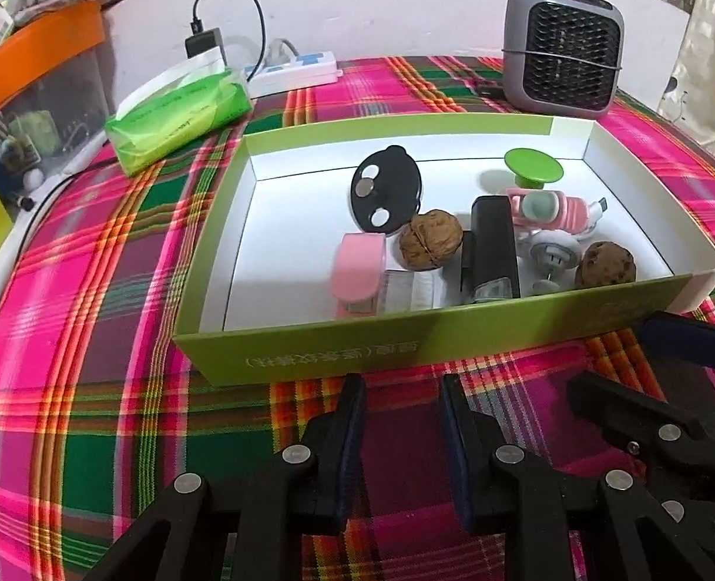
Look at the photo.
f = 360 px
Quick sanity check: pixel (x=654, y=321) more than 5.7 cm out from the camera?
yep

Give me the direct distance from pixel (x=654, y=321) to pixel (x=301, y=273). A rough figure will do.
About 16 cm apart.

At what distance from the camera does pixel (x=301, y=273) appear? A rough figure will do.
Close to 17 cm.

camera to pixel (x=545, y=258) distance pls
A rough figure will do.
About 14 cm.

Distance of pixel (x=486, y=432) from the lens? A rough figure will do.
Somewhere near 9 cm.

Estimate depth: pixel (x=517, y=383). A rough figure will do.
12 cm from the camera.

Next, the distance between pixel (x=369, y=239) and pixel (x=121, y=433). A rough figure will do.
Around 14 cm.

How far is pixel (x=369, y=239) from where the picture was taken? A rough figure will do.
Roughly 15 cm from the viewpoint.

